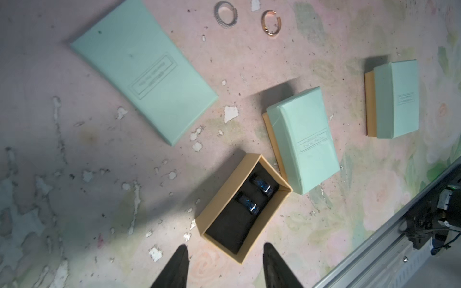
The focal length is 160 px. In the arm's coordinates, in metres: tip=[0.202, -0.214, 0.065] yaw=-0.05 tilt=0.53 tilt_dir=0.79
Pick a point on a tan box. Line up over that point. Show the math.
Tan box: pixel (228, 191)
Spot straight below the gripper: (209, 219)
Offset right in the image ≈ 0.017 m
Offset up in the image ≈ 0.019 m
Image right, in the arm's axes = (cos(yaw), sin(yaw)) = (cos(-0.05), sin(-0.05)) = (0.999, -0.050)
Image up, in the arm's axes = (-sin(yaw), cos(yaw)) = (0.050, 0.999)
Move = offset right × image right + offset up × image up = 0.017 × (0.999, -0.050) + 0.019 × (0.050, 0.999) = (0.018, 0.018) m
Goal = tip + move = (0.202, -0.214) + (0.018, 0.018) = (0.220, -0.196) m
Length of the move = √(0.018² + 0.018²) = 0.025 m
Lined up to begin with (within 0.02 m)? 0.025 ≥ 0.02, so no
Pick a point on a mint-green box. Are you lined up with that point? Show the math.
Mint-green box: pixel (298, 118)
Spot straight below the gripper: (209, 219)
Offset right in the image ≈ 0.074 m
Offset up in the image ≈ 0.076 m
Image right, in the arm's axes = (cos(yaw), sin(yaw)) = (cos(-0.05), sin(-0.05)) = (0.999, -0.050)
Image up, in the arm's axes = (-sin(yaw), cos(yaw)) = (0.050, 0.999)
Move = offset right × image right + offset up × image up = 0.074 × (0.999, -0.050) + 0.076 × (0.050, 0.999) = (0.078, 0.072) m
Goal = tip + move = (0.202, -0.214) + (0.078, 0.072) = (0.280, -0.142) m
Length of the move = √(0.078² + 0.072²) = 0.106 m
Lined up (within 0.02 m)? 0.106 ≥ 0.02, so no
